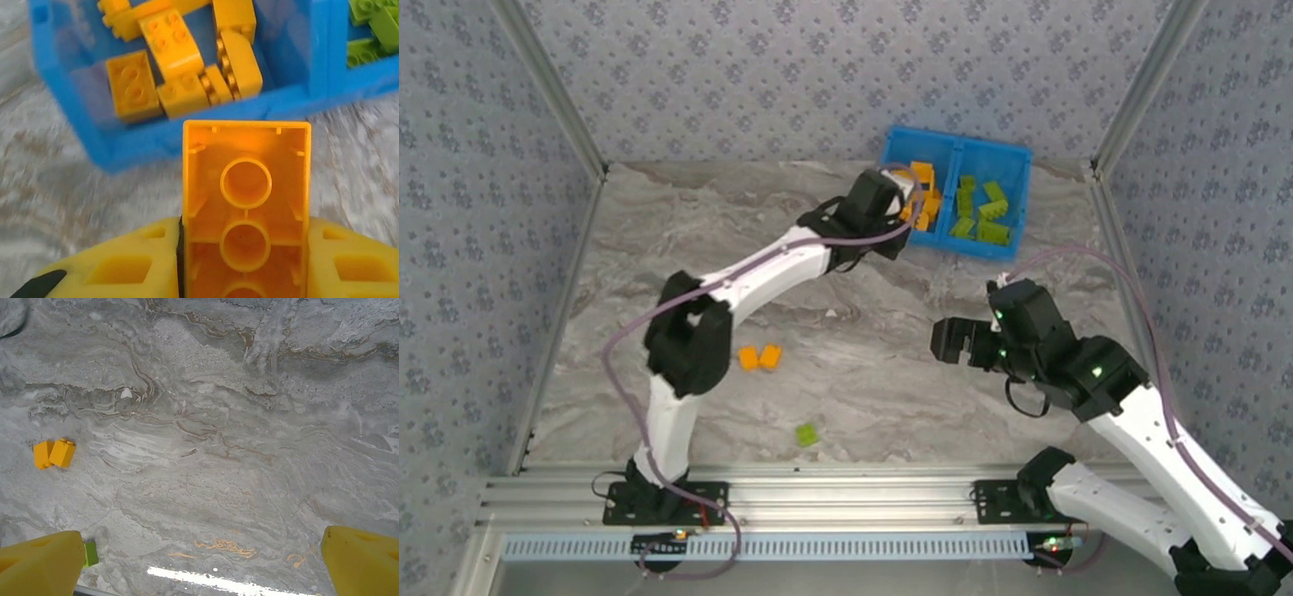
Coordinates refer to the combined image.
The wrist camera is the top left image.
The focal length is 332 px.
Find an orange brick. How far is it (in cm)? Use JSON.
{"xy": [246, 190], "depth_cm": 8.6}
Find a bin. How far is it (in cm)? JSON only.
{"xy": [133, 152], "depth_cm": 19.8}
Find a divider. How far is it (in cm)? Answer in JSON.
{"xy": [314, 22], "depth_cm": 18.3}
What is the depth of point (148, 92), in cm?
24.7
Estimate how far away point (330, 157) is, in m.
0.258
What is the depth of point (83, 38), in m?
0.212
